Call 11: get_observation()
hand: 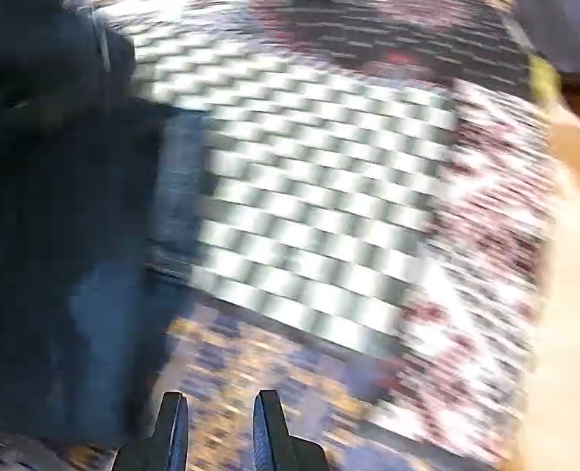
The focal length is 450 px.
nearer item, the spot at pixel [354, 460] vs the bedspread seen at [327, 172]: The spot at pixel [354, 460].
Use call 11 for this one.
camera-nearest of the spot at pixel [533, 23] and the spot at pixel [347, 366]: The spot at pixel [347, 366].
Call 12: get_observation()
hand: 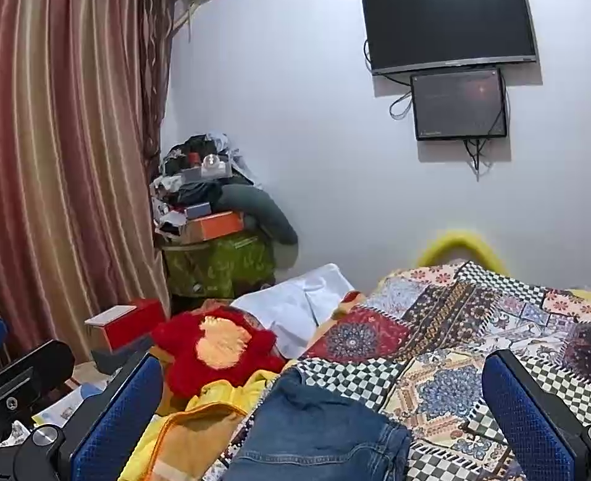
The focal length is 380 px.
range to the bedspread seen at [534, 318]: 74 cm.
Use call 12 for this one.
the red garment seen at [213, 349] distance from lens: 82 cm.
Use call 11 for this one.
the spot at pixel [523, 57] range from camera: 34 cm.
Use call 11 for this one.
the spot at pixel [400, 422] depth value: 20 cm.
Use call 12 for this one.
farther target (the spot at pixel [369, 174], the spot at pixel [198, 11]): The spot at pixel [198, 11].
